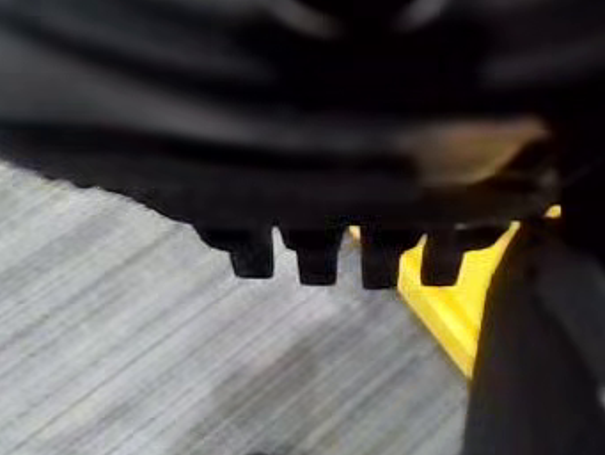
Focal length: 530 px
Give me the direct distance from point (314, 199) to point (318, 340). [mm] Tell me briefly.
It's about 567 mm.
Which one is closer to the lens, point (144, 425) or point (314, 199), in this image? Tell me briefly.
Should be point (314, 199).
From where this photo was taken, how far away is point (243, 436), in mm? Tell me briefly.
Around 585 mm.
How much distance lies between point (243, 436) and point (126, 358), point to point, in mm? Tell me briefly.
It's about 161 mm.
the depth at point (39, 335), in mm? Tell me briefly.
614 mm or so.
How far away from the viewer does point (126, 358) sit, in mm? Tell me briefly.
Maybe 608 mm.
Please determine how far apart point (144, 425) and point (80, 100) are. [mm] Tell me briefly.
600 mm or so.
